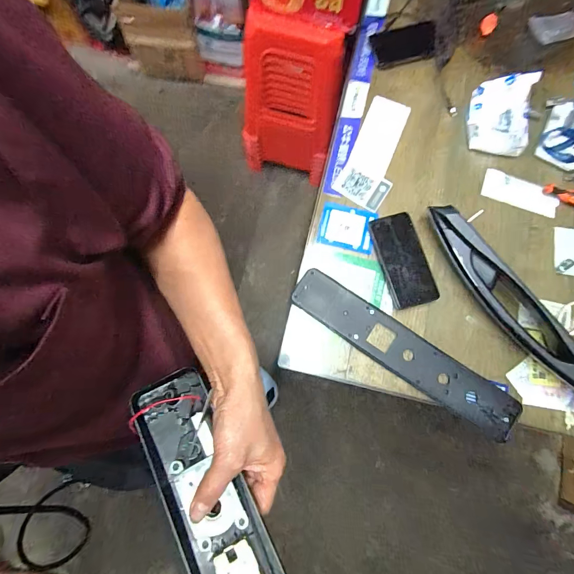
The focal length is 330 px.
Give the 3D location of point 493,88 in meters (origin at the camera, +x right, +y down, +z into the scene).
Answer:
(0.385, -0.368, 0.609)

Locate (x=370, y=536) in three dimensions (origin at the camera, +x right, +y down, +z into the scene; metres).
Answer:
(0.309, 0.920, 1.211)

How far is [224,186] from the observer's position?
1517 mm

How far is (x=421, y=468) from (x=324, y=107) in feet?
4.442

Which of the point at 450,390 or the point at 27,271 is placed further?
the point at 450,390

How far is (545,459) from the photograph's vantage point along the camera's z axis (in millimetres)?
1287

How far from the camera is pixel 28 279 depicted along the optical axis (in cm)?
18.2

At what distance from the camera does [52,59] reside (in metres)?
0.161

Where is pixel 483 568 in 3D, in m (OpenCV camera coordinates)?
(0.683, 0.974, 1.125)

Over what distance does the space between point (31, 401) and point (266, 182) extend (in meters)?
1.393

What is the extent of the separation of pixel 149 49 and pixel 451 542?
2.387m

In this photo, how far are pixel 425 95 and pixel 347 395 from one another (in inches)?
41.69

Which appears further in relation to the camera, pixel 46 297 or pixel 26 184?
pixel 46 297

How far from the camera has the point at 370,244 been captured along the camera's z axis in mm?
584

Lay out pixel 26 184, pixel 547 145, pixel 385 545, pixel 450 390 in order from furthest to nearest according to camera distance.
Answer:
1. pixel 385 545
2. pixel 547 145
3. pixel 450 390
4. pixel 26 184

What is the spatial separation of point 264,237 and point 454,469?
1164 mm

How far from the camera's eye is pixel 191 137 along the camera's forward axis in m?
1.870

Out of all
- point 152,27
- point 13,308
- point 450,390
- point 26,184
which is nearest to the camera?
point 26,184

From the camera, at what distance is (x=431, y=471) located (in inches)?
49.20

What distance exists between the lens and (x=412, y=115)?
2.097ft

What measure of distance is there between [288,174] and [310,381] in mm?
909

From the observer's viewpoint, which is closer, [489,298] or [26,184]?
[26,184]

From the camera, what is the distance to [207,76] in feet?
5.367
